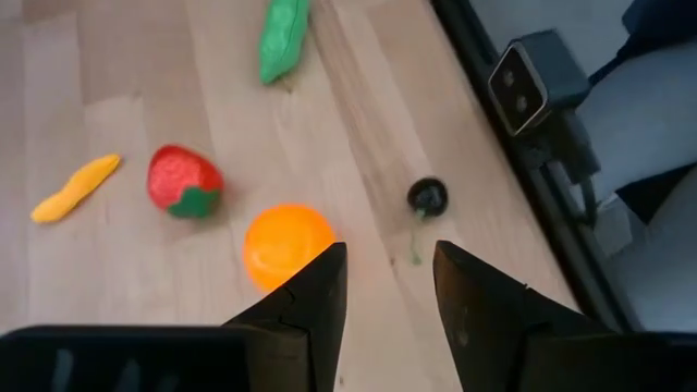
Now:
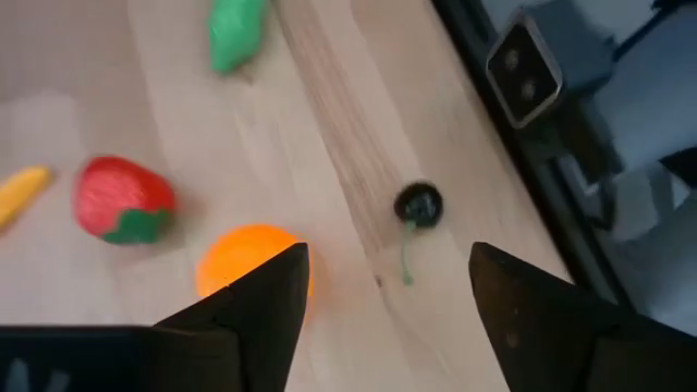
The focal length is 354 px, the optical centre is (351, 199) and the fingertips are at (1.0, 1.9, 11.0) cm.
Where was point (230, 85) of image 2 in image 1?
[272, 94]
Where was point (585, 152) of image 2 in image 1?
[568, 156]
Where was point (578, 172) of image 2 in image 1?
[565, 176]
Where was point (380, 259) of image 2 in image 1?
[393, 242]
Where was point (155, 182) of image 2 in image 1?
[210, 167]
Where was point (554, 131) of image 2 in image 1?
[545, 140]
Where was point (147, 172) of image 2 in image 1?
[204, 159]
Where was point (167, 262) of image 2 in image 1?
[213, 238]
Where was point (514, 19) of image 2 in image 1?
[510, 44]
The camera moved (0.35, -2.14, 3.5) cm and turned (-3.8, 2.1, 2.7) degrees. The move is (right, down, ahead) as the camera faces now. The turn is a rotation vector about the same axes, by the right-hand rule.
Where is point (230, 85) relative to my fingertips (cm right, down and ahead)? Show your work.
Same point in image 1: (272, 94)
Lens distortion: small
Without the rotation = (272, 94) rotated by (3.8, -2.1, -2.7) degrees = (251, 71)
Disparity in x = 251 − 230 = 21 px
Pixels from centre = 251 − 351 = -100 px
Depth = (focal length × move right − pixels from centre × move ahead) ÷ disparity = (354 × 0.35 − (-100) × 3.5) ÷ 21 = (123.9 − (-350)) ÷ 21 = 473.9 ÷ 21 = 22.6 cm
Right of the camera = (x − centre x) × depth ÷ focal length = (230 − 351) × 22.6 ÷ 354 = -7.7 cm
Down from the camera = (y − centre y) × depth ÷ focal length = (85 − 199) × 22.6 ÷ 354 = -7.3 cm
From the fingertips = (right, down, depth) − fingertips = (-7.7, -7.3, 22.6) − (1.0, 1.9, 11.0) = (-8.7, -9.2, 11.6) cm
Would closing now pinch that exact spot? no
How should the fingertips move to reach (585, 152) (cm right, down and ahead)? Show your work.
Same point in image 1: (568, 156)
Lens distortion: small
Without the rotation = (568, 156) rotated by (3.8, -2.1, -2.7) degrees = (550, 123)
Disparity in x = 550 − 585 = -35 px
Pixels from centre = 550 − 351 = 199 px
Depth = (focal length × move right − pixels from centre × move ahead) ÷ disparity = (354 × 0.35 − 199 × 3.5) ÷ (-35) = (123.9 − 696.5) ÷ (-35) = -572.6 ÷ (-35) = 16.4 cm
Right of the camera = (x − centre x) × depth ÷ focal length = (585 − 351) × 16.4 ÷ 354 = 10.8 cm
Down from the camera = (y − centre y) × depth ÷ focal length = (152 − 199) × 16.4 ÷ 354 = -2.2 cm
From the fingertips = (right, down, depth) − fingertips = (10.8, -2.2, 16.4) − (1.0, 1.9, 11.0) = (9.8, -4.1, 5.4) cm
Would closing now pinch that exact spot? no
